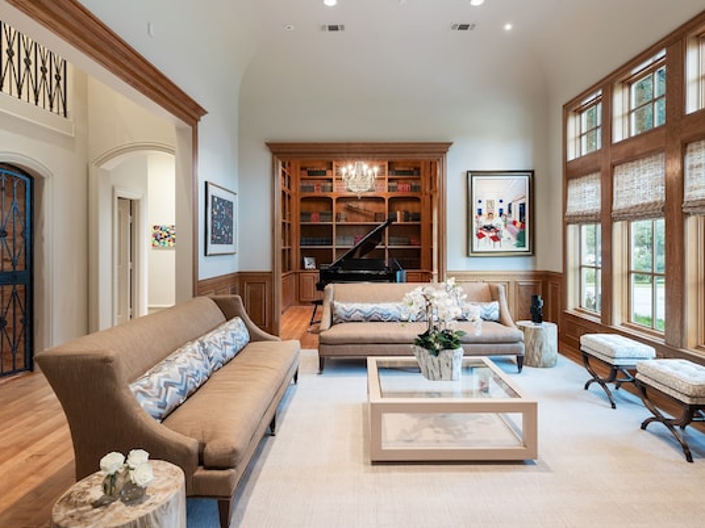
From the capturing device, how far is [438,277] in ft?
21.0

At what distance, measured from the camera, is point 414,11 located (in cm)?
500

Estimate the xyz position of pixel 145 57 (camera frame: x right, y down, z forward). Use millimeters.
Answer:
(-1626, -1636, 3463)

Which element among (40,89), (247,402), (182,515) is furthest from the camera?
(40,89)

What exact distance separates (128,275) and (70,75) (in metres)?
2.95

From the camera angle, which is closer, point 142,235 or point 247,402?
point 247,402

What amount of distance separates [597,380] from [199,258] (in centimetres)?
401

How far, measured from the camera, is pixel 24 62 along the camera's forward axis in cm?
457

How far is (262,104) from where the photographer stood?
242 inches

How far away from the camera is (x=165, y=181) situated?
783 centimetres

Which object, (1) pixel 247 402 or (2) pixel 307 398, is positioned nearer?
(1) pixel 247 402

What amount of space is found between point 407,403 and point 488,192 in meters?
4.29

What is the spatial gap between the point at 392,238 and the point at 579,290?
15.0ft

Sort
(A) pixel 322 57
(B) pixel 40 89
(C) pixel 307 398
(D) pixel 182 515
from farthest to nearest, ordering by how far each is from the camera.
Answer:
1. (A) pixel 322 57
2. (B) pixel 40 89
3. (C) pixel 307 398
4. (D) pixel 182 515

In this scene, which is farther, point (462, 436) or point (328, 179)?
point (328, 179)

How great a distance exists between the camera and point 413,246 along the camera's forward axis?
9.31 meters

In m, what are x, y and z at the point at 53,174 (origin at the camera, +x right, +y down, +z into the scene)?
(-3.20, -0.97, 4.78)

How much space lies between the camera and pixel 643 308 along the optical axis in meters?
4.14

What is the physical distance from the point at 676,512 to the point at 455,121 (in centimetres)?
522

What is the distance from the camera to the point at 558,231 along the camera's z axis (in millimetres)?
5780

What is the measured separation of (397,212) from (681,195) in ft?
20.5

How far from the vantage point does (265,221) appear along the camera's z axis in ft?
20.5

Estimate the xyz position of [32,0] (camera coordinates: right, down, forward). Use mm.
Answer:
(-1673, -1384, 2332)
